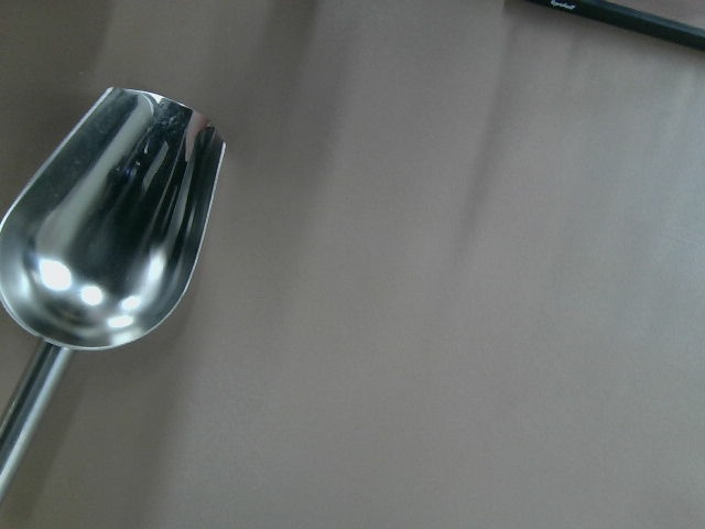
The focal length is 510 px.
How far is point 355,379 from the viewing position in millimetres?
327

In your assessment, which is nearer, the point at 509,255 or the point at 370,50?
the point at 370,50

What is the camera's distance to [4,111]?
29.0 centimetres

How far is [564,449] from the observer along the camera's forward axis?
34.8 centimetres

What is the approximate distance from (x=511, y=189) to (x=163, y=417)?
0.861ft

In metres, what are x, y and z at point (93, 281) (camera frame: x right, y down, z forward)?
(-0.142, 0.010, 0.277)

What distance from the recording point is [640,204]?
342 millimetres

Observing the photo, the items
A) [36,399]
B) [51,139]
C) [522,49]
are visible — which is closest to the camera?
[36,399]

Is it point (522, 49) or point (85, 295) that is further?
point (522, 49)

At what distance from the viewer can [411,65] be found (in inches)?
12.47

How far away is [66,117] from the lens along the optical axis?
295 millimetres

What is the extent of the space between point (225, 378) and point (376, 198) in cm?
14.6

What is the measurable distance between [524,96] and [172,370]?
0.281 metres

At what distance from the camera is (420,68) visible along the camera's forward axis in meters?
0.317

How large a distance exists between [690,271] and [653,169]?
76mm

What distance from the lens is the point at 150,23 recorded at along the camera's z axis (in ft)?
0.972

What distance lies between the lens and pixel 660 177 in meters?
0.342

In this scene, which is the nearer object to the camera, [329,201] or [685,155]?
[329,201]

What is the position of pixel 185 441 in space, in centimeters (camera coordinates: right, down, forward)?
(-10.5, 11.1, 31.7)

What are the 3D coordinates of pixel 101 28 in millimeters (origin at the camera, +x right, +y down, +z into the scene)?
(-145, -136, 293)

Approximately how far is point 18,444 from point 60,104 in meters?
0.187

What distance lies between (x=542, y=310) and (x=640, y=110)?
14.7 centimetres

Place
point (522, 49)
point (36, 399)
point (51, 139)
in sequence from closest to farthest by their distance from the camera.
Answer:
1. point (36, 399)
2. point (51, 139)
3. point (522, 49)
